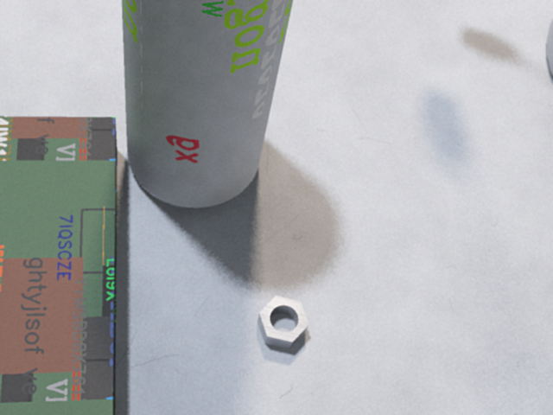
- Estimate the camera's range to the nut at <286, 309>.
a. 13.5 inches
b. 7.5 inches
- a. 13.5 inches
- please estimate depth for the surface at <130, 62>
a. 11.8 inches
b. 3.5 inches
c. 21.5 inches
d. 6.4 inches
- a. 11.8 inches
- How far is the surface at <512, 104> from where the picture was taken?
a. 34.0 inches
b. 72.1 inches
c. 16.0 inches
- c. 16.0 inches
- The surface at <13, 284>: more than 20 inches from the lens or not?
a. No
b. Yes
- a. No
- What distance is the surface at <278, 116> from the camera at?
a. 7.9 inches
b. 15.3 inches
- b. 15.3 inches
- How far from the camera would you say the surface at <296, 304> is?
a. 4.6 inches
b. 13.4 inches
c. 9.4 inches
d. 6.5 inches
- b. 13.4 inches
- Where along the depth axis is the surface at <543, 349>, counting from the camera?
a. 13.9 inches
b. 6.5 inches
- a. 13.9 inches
